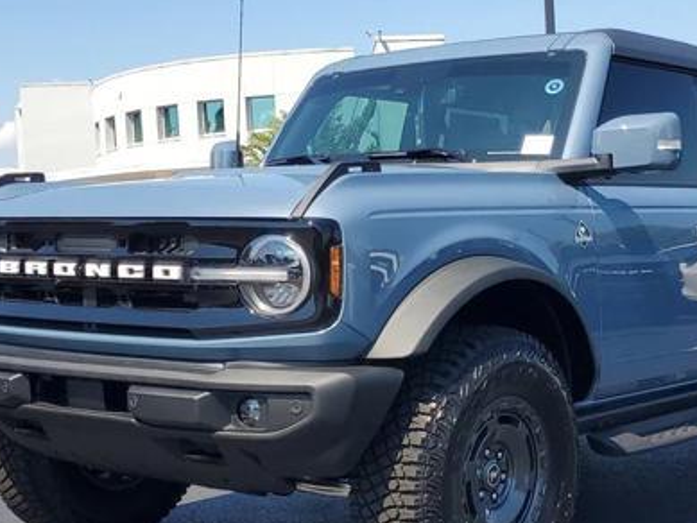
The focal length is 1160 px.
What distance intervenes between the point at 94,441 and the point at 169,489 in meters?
1.30

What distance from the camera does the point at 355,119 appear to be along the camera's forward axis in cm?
508

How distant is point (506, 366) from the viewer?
3699 millimetres

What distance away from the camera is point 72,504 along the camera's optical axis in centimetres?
461

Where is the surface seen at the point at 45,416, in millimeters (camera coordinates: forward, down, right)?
(3754, 496, -965)

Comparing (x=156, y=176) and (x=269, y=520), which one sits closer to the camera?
(x=156, y=176)

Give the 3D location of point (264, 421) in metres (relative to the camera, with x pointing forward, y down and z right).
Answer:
(3.30, 0.46, -0.24)

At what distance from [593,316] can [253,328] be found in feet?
4.67

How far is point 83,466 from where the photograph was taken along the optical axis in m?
4.38

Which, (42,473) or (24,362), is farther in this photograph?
(42,473)

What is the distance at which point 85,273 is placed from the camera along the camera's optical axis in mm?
3697

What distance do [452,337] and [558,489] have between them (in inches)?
28.3

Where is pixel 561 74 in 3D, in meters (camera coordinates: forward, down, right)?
(4.62, -0.75, 0.85)

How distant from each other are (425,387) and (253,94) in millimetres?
40192

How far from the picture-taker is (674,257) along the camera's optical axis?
4.64m

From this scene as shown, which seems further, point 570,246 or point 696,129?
point 696,129

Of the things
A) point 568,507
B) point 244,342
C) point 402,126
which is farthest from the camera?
point 402,126

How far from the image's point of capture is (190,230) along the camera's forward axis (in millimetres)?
3495

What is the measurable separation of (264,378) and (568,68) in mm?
2062

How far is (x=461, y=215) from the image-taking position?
3.74m

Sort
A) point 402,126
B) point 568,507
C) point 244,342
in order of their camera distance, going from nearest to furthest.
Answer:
1. point 244,342
2. point 568,507
3. point 402,126

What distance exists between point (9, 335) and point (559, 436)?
1.91m

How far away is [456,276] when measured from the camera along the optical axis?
3.59 m
